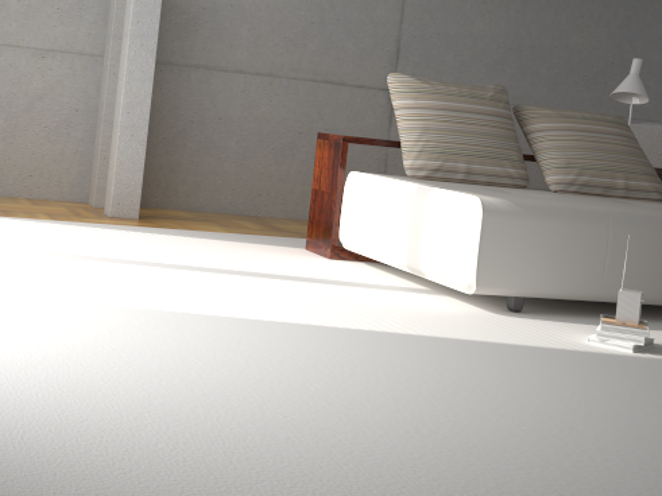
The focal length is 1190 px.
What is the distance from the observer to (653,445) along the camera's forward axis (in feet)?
11.2

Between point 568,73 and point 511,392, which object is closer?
point 511,392

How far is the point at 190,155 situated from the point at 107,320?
4.82 m

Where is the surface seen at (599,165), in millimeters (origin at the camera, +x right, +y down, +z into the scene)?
(1557, -489, 7040)

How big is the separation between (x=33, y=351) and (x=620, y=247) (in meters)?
3.09

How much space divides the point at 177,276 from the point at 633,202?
278cm

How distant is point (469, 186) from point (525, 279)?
1.06 m

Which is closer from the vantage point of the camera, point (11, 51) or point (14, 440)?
point (14, 440)

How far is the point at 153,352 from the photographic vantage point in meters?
3.82

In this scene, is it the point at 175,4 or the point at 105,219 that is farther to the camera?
the point at 175,4

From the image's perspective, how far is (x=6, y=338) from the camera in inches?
148

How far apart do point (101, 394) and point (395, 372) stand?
111 centimetres

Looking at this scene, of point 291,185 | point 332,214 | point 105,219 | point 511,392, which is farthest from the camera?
point 291,185

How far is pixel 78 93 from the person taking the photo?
861 cm

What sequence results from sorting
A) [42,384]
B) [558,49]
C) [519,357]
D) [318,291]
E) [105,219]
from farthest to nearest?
[558,49] > [105,219] > [318,291] > [519,357] > [42,384]

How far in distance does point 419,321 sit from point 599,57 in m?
5.80

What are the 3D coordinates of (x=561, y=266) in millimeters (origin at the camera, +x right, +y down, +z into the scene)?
(1055, 76, 5604)

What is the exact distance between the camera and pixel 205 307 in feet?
15.6

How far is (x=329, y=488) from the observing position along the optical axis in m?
2.66

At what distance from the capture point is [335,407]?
133 inches

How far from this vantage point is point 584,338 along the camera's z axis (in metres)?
5.11

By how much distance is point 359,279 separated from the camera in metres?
6.17

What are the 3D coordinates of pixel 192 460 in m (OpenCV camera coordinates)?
(-0.31, 0.47, 2.73)
